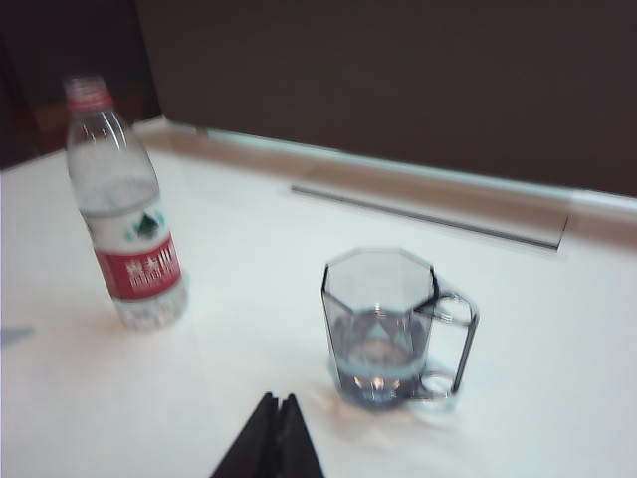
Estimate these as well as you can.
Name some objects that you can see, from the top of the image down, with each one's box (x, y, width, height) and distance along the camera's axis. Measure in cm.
plastic water bottle: [65, 77, 122, 252], 35.4 cm
clear glass mug: [321, 248, 158, 160], 36.1 cm

